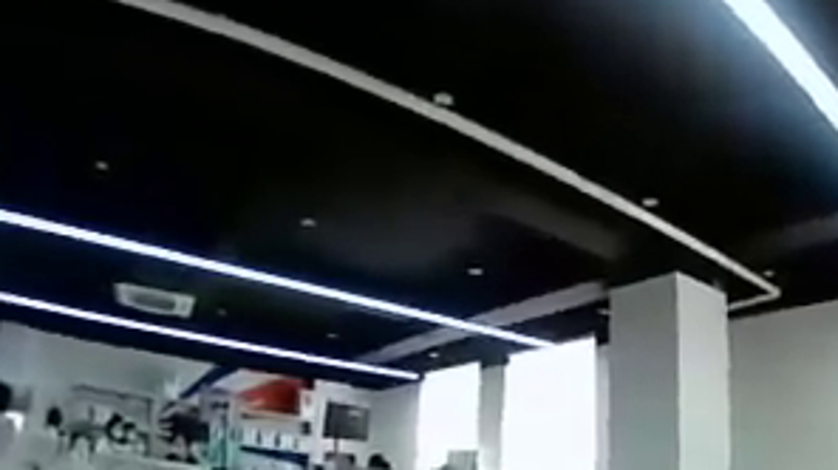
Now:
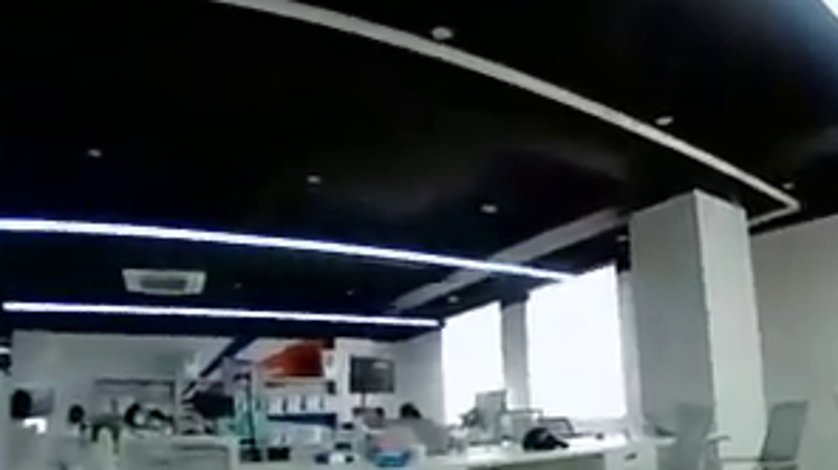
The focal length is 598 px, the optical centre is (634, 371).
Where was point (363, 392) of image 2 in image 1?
[337, 437]
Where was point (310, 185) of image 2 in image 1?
[304, 227]
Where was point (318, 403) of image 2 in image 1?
[292, 441]
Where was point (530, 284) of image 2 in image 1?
[511, 348]
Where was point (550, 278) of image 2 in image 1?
[530, 345]
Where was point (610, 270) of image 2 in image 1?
[589, 342]
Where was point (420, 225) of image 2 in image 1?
[407, 279]
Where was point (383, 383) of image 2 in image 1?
[357, 431]
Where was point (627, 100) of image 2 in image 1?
[615, 179]
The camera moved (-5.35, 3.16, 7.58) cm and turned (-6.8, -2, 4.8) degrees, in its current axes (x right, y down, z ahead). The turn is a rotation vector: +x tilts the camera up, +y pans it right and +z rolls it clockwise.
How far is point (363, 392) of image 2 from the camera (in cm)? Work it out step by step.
Match in image 1: (337, 437)
Lens distortion: too large to triangulate
Estimated depth ≈ 508.4 cm
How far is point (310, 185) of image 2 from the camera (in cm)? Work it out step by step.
Match in image 1: (304, 227)
Lens distortion: too large to triangulate
Estimated depth ≈ 379.5 cm
